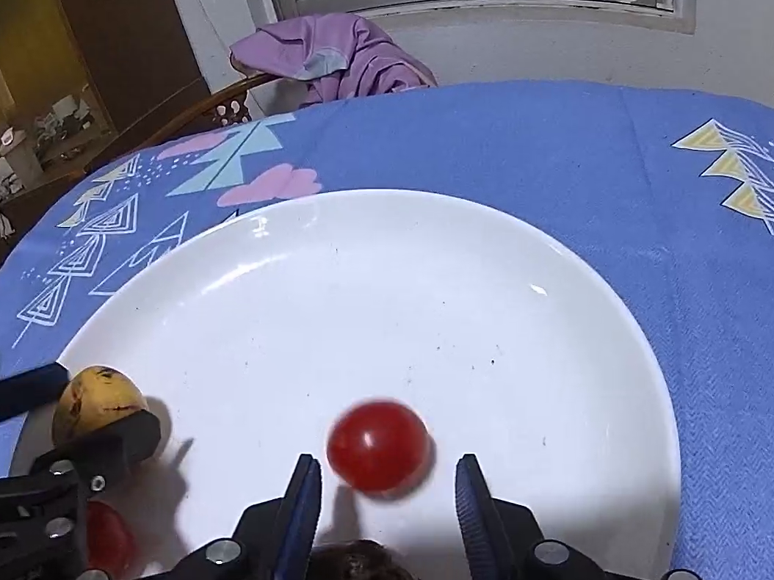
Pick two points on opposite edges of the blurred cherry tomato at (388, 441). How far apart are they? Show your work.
Actual size ≈ 3.1 cm
Opposite edges: (347, 485), (416, 413)
Size in the image = sqrt((416 - 347)^2 + (485 - 413)^2) = 100 px
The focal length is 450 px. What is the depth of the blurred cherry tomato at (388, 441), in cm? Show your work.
Distance = focal length * actual size / size in the image = 450 * 3.1 / 100 = 13.9 cm
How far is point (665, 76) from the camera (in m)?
0.853
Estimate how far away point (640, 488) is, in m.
0.110
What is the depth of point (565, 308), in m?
0.160
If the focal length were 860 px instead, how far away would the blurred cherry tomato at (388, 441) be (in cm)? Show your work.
Distance = focal length * actual size / size in the image = 860 * 3.1 / 100 = 26.7 cm
